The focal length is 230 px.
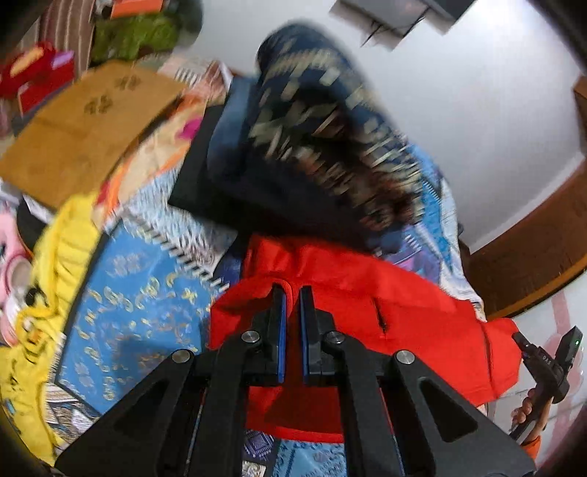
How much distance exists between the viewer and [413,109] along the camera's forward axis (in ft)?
3.594

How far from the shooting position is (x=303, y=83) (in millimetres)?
102

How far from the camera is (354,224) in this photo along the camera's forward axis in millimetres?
204

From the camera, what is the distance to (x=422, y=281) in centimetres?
28.8

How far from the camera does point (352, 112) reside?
0.372 feet

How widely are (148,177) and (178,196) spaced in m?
0.067

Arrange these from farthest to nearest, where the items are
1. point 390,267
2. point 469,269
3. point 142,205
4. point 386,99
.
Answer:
point 469,269 → point 386,99 → point 390,267 → point 142,205

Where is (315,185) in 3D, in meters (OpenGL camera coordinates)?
(0.017, 0.039, -0.171)

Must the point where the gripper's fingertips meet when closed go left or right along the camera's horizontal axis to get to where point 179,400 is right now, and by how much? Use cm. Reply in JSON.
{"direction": "left", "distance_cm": 3.2}

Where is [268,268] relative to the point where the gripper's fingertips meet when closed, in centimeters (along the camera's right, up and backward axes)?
(-2.3, 0.5, -7.9)

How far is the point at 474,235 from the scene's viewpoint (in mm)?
1737

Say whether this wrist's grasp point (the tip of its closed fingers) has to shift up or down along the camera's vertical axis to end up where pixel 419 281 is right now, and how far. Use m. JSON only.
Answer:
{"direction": "down", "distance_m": 0.030}

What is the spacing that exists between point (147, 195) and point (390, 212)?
247 millimetres

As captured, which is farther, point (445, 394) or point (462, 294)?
point (462, 294)

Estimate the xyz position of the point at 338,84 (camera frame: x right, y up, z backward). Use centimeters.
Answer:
(2.5, 8.6, -10.4)

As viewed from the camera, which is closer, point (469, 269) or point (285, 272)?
point (285, 272)

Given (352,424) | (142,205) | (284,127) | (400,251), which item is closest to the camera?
(352,424)

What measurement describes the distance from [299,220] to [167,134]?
0.324m

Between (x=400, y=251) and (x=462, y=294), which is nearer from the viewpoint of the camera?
(x=400, y=251)

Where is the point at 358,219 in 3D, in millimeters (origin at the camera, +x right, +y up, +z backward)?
(58, 15, -198)

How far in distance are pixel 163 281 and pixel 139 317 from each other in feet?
0.133

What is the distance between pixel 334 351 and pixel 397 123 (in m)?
1.514

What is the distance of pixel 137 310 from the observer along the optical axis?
5.92 inches

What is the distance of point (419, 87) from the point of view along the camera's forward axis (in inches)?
38.14

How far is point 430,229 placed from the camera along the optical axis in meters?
0.532

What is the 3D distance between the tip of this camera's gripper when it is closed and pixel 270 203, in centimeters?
9.0

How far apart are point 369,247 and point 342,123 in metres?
0.148
